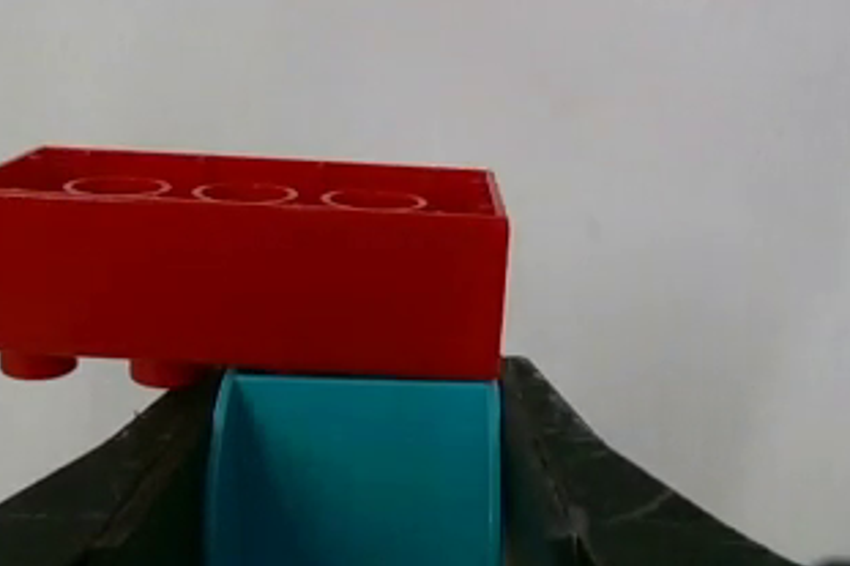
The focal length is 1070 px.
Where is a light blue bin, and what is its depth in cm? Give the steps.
Location: (351, 542)
Endpoints: (205, 524), (497, 536)
Apparent span = √((497 - 205)² + (536 - 524)²) = 292 px
Physical span ≈ 3.1 cm
Distance = focal length · physical span / apparent span = 1070 · 3.1 / 292 = 11.4 cm
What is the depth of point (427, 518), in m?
0.113
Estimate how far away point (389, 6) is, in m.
0.288
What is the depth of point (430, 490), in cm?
11.4
